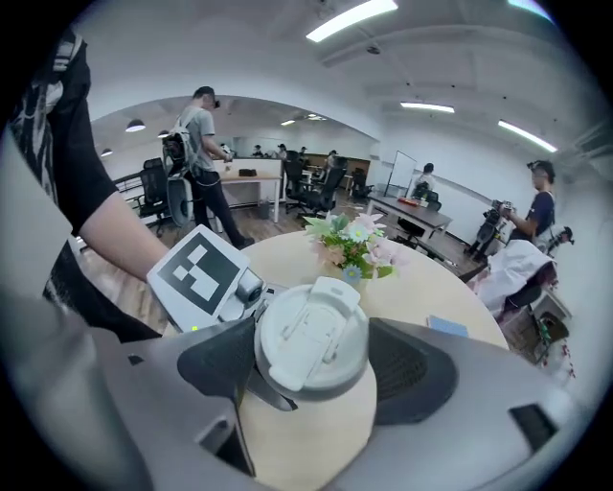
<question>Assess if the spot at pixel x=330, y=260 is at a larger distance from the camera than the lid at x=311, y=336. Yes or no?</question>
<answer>Yes</answer>
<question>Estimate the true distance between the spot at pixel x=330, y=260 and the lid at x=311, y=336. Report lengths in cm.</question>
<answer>Roughly 24.8cm.</answer>
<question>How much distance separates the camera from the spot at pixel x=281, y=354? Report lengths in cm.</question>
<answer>About 6.7cm.</answer>
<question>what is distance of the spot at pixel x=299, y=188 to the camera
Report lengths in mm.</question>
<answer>Looks like 2494mm.</answer>
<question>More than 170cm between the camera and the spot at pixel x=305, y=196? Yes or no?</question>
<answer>Yes</answer>
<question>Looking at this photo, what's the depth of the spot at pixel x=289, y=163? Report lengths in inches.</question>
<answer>It's 91.7in away.</answer>
